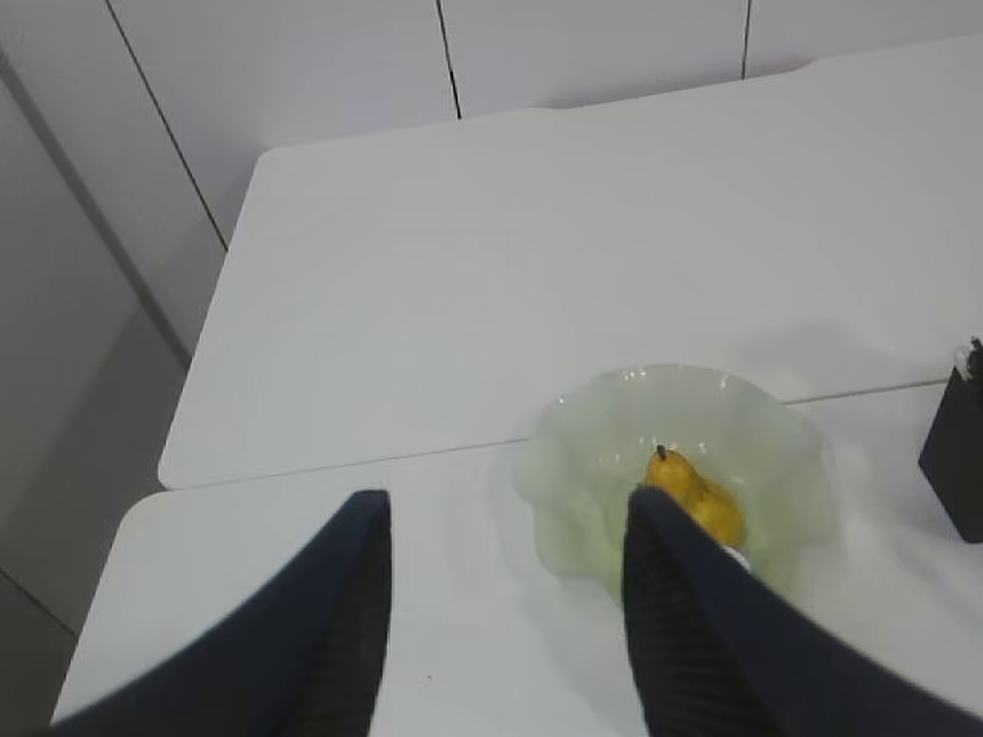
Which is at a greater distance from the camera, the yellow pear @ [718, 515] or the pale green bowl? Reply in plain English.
From the camera's viewpoint, the farther of the yellow pear @ [718, 515] and the pale green bowl is the pale green bowl.
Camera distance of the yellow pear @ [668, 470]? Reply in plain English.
Looking through the camera, the yellow pear @ [668, 470] is about 19.5 in away.
